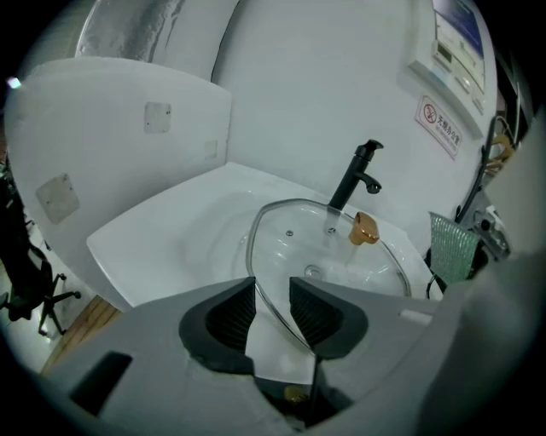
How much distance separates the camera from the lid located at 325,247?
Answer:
roughly 323 mm
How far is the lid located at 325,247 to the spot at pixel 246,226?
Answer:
roughly 218 mm
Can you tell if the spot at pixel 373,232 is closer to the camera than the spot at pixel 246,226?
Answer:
yes
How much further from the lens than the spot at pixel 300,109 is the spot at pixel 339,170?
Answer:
roughly 59 mm
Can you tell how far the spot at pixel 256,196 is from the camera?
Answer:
roughly 288 mm
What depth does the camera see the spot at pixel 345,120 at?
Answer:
roughly 293 mm
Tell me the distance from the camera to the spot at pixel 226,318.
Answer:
roughly 67 mm
